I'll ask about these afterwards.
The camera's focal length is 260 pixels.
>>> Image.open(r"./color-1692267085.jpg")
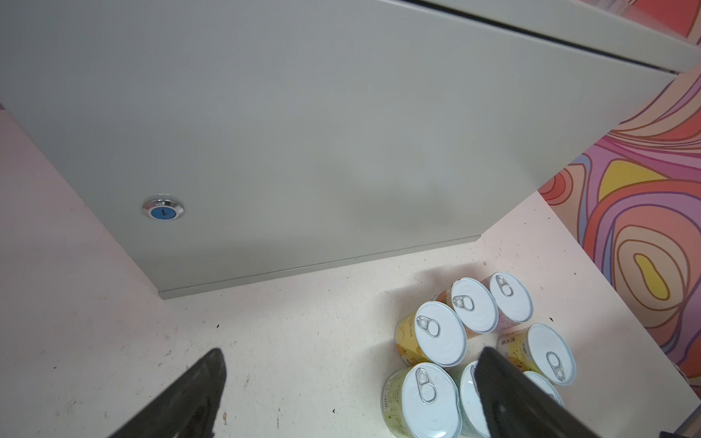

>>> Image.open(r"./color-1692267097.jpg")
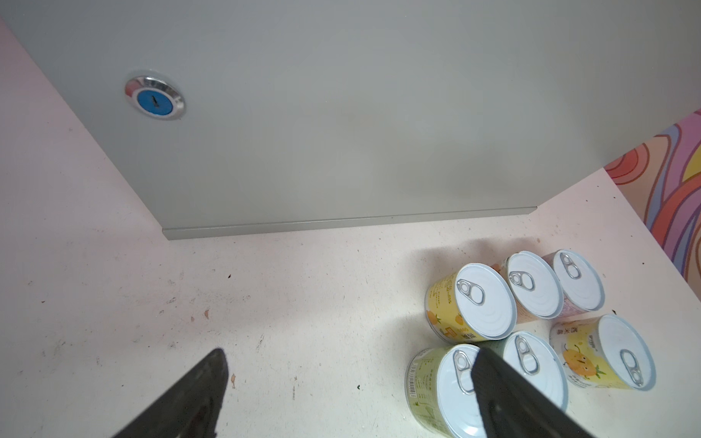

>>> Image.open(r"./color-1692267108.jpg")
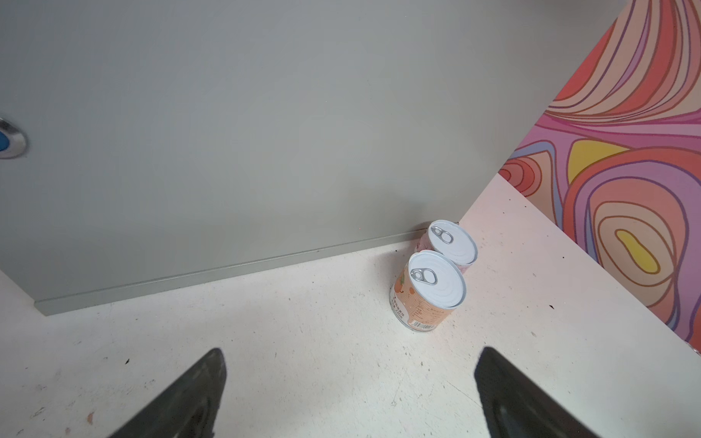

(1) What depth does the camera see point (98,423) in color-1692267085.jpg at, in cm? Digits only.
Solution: 25.0
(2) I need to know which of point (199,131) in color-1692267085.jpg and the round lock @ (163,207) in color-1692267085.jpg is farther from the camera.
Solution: round lock @ (163,207) in color-1692267085.jpg
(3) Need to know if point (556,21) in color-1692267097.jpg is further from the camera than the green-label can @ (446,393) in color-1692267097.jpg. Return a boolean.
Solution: False
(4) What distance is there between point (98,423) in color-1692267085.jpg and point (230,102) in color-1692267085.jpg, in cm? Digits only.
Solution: 32.1
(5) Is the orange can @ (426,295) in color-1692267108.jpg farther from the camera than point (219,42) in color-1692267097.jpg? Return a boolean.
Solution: True
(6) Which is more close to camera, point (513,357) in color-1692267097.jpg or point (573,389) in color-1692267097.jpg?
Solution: point (513,357) in color-1692267097.jpg
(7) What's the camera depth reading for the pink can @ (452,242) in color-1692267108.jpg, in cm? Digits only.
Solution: 36.2
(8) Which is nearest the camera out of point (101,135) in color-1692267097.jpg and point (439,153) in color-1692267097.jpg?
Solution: point (101,135) in color-1692267097.jpg
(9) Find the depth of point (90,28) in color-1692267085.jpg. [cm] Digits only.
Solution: 10.6
